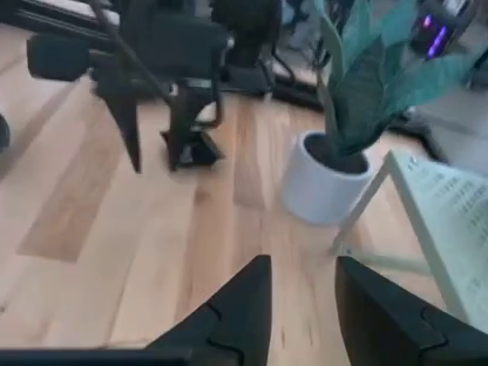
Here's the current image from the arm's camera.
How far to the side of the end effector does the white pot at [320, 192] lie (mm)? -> right by 47 millimeters
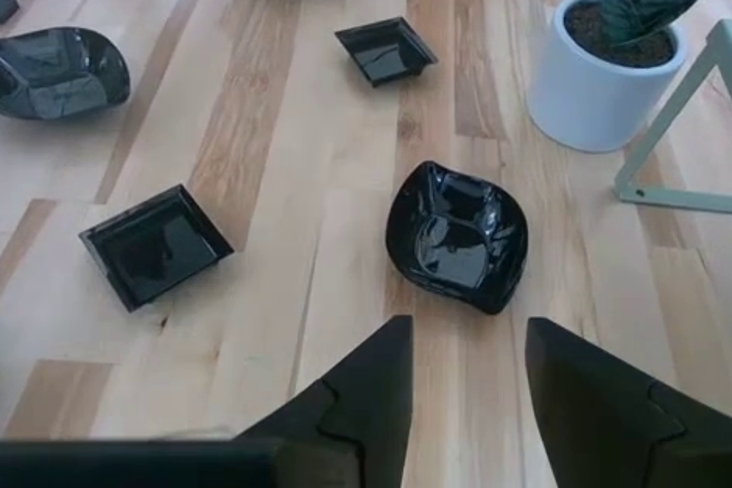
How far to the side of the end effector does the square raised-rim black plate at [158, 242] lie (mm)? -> left by 166 millimeters
